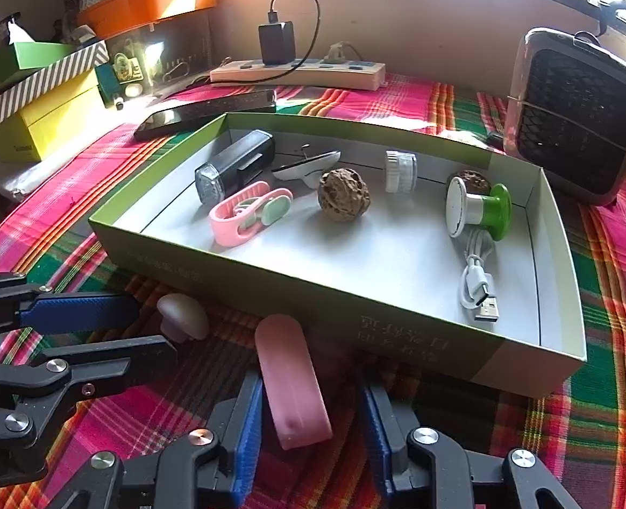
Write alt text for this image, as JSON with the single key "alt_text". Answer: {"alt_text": "Black and blue gripper fingers near a pink object on a plaid tablecloth, in front of an open box of small items."}
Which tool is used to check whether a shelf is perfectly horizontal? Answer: A spirit level
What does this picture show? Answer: Robot gripper fingers reach over a table with a bright plaid cloth, where a shallow open box holds a variety of small objects.
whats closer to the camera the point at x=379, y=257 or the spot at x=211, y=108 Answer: the point at x=379, y=257
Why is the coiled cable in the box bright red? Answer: It isn't red; it's white.
